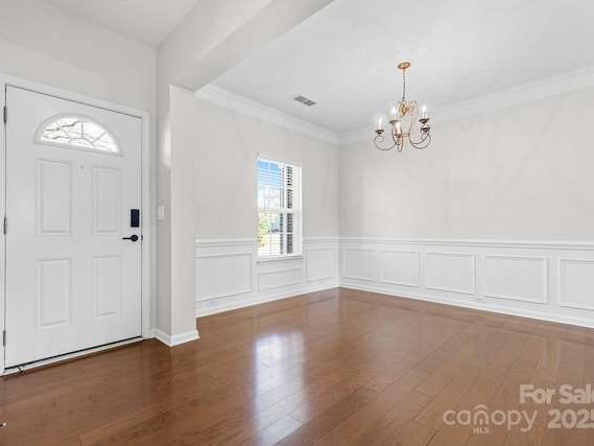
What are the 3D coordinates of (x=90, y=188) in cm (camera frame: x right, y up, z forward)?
(-175, 29, 268)

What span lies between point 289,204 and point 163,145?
97.6 inches

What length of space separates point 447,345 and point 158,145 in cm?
331

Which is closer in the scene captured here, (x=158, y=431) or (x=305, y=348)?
(x=158, y=431)

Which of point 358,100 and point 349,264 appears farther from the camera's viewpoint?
point 349,264

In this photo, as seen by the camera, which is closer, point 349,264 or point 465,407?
point 465,407

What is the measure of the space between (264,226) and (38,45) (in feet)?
10.2

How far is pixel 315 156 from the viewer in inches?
213

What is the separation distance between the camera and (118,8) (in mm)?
2573

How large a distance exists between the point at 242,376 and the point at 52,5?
3.25 m

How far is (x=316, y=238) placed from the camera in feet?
17.8

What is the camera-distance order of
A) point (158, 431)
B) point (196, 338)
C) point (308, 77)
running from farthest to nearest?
point (308, 77), point (196, 338), point (158, 431)

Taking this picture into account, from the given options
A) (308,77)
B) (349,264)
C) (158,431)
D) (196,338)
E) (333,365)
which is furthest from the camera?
(349,264)

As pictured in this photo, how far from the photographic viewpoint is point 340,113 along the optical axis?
4774mm

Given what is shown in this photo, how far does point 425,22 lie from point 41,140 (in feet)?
10.6

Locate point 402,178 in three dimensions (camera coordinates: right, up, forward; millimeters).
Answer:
(1638, 698, 4973)

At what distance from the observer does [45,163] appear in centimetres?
246

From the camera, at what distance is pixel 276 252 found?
16.1 feet

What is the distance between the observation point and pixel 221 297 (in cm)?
404

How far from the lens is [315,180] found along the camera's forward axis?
5.43 m

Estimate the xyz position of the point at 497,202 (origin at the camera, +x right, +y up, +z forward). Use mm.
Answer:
(2553, 266, 4089)

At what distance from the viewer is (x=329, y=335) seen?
3.20 meters

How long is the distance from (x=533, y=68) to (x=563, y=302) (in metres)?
2.61
